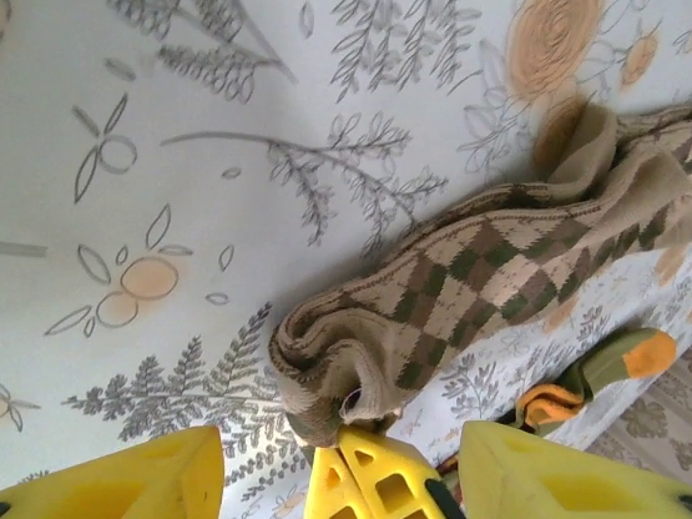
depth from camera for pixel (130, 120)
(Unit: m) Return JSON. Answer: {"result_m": 0.086}
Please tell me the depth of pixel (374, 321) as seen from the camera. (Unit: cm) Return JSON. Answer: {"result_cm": 15.1}
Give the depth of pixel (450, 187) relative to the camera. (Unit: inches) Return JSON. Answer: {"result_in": 6.1}
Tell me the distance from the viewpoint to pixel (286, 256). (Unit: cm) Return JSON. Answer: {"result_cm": 12.8}
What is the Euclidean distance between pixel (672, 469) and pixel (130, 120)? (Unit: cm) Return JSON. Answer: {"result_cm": 87.9}
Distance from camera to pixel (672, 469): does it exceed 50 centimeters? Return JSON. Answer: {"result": true}
